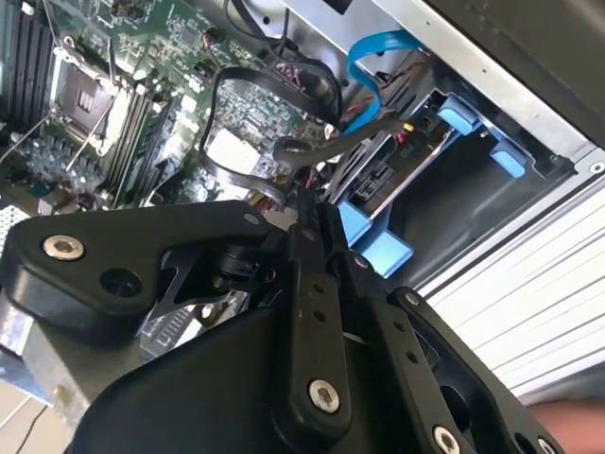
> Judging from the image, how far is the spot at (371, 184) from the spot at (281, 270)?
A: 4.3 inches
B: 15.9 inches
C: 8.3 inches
A
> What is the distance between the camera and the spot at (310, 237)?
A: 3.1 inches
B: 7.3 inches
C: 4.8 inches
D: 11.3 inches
C
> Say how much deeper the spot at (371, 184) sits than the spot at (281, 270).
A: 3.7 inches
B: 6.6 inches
A
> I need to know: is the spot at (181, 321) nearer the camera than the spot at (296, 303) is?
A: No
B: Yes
A
